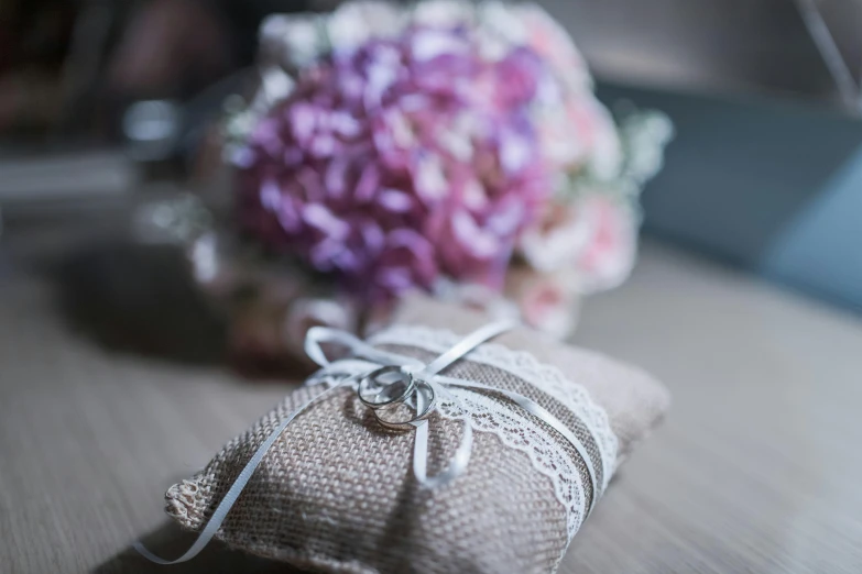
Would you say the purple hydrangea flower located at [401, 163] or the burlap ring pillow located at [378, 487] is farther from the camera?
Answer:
the purple hydrangea flower
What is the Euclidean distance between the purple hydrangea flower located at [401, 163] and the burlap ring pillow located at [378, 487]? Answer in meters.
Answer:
approx. 0.158 meters
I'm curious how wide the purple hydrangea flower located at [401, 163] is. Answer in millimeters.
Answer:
approx. 123 millimeters
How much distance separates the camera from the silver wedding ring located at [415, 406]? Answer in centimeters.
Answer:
approx. 36.5 centimeters
